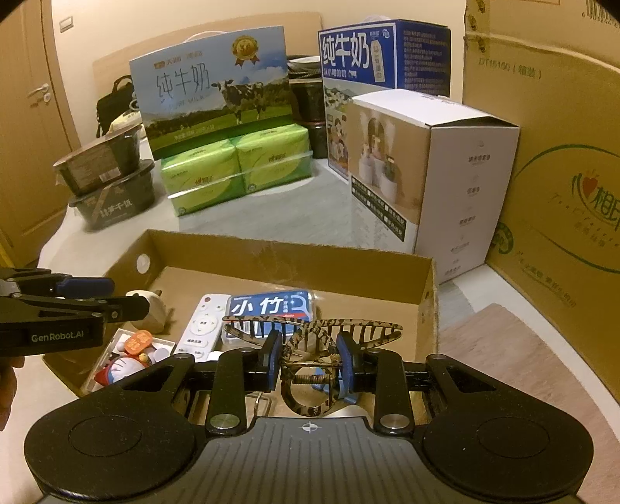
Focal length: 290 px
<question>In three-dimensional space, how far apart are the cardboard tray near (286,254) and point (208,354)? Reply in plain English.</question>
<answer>Approximately 12.1 cm.</answer>
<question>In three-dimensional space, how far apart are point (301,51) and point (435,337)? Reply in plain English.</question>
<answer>Approximately 173.8 cm.</answer>
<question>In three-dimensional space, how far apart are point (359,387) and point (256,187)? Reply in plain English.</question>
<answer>Approximately 44.7 cm.</answer>
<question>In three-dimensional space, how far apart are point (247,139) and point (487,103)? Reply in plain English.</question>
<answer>Approximately 36.8 cm.</answer>
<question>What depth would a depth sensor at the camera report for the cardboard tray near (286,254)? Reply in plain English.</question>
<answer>The depth is 28.2 cm.</answer>
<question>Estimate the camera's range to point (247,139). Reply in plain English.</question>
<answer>Looks like 44.6 cm.</answer>
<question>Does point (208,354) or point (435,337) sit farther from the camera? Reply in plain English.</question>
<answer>Point (208,354), by depth.</answer>
